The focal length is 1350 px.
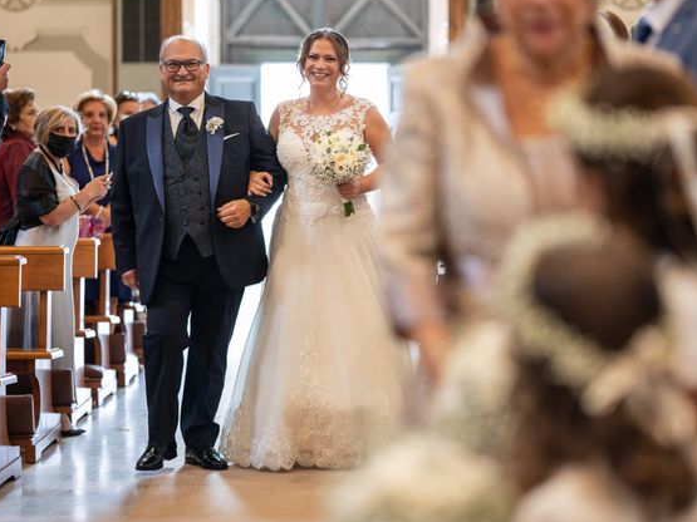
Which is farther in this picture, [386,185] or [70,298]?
[70,298]

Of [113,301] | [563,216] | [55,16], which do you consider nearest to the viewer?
[563,216]

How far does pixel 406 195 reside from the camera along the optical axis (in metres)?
2.47

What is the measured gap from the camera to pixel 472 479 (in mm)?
1974

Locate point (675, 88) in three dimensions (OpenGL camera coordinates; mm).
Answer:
(488, 258, -2008)

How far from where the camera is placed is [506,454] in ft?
6.49

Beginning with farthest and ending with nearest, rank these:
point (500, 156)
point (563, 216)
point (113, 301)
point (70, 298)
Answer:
point (113, 301), point (70, 298), point (500, 156), point (563, 216)

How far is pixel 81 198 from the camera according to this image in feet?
24.7

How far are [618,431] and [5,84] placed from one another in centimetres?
421

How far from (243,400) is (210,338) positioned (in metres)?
0.35

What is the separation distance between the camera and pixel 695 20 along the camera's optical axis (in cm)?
297

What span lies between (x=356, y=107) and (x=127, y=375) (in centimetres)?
377

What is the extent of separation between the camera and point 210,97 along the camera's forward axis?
638 cm

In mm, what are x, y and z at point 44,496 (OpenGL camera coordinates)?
(-1292, -1001, -5733)

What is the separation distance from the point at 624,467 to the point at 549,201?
668mm

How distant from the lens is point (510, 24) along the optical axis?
236 centimetres

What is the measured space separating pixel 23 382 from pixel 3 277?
119cm

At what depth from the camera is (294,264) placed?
6.49 m

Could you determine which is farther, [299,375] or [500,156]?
[299,375]

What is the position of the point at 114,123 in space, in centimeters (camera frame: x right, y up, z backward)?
(-188, 111, -1080)

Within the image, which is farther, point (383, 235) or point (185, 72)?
point (185, 72)

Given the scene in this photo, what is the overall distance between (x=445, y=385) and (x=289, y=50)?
51.1 feet

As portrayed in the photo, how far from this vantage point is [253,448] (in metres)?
6.29
